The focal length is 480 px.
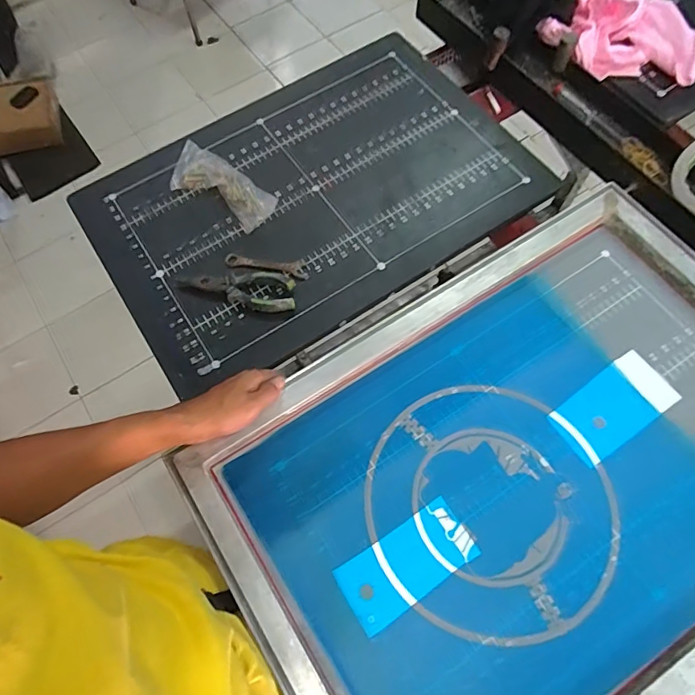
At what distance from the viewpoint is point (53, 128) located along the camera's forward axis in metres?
2.117

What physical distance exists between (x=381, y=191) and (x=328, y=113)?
182mm

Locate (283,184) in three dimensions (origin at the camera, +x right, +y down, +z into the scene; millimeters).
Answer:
(-94, -235, 709)

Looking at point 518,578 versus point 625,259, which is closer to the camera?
point 518,578

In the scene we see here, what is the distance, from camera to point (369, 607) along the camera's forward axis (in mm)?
482

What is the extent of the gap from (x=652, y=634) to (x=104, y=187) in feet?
2.847

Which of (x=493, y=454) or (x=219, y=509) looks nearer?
(x=219, y=509)

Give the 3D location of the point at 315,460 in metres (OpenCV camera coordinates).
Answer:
(-0.037, 0.129, 0.542)

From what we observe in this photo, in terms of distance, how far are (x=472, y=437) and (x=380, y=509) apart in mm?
133

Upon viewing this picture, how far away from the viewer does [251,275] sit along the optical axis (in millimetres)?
631

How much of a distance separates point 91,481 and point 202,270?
313mm

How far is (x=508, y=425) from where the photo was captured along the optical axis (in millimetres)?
561

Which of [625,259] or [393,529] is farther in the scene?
[625,259]

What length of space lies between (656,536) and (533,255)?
13.76 inches

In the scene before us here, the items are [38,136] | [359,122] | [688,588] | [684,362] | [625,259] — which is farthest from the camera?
[38,136]

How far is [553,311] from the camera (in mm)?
622

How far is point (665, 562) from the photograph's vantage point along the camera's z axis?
0.502 m

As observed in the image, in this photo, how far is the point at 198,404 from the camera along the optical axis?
0.500 m

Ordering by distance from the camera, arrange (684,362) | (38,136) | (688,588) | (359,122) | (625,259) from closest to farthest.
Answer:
(688,588), (684,362), (625,259), (359,122), (38,136)

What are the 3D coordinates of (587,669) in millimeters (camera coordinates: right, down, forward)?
(231, 311, 466)

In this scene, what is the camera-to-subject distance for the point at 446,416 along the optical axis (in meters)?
0.565

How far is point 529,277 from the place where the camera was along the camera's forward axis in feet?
2.094

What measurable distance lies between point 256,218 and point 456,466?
419 millimetres
